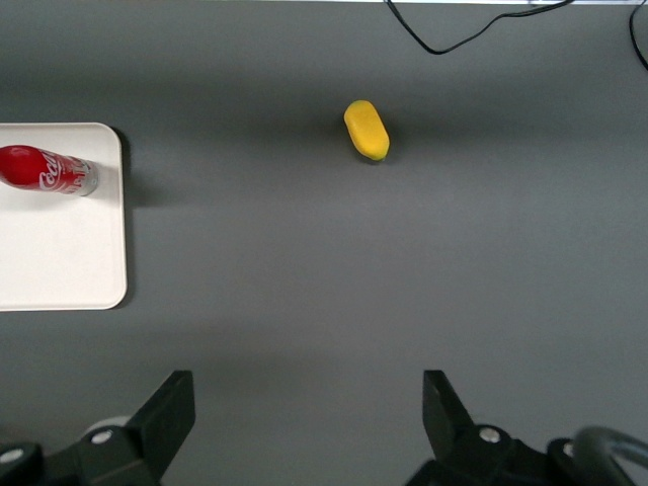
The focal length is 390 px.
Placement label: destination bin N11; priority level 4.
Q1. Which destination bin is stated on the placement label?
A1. Bin N11.

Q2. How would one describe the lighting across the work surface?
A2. Soft and rather dim, with diffuse shadows.

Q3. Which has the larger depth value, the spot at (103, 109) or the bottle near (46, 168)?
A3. the spot at (103, 109)

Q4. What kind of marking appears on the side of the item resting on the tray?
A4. It bears white, flowing script lettering on a red background.

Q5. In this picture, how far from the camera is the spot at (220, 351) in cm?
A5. approximately 57.8cm

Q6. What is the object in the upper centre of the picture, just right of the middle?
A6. It is a small, smooth, elongated yellow object that resembles a toy fruit or vegetable.

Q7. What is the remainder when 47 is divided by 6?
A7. The remainder is 5.

